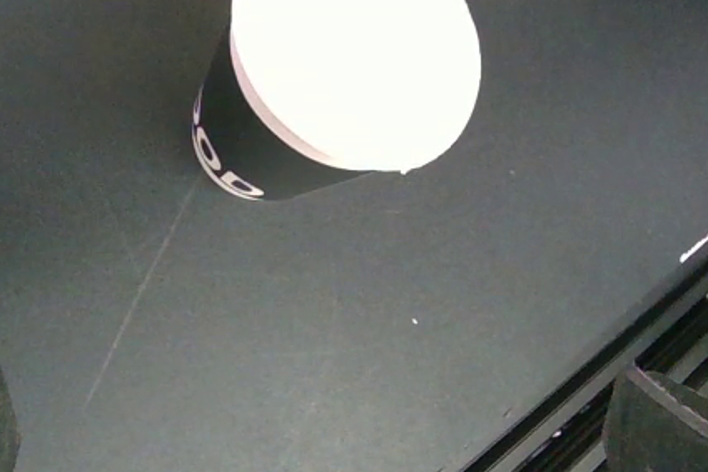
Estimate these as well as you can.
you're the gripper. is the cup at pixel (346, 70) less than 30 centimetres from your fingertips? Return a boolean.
true

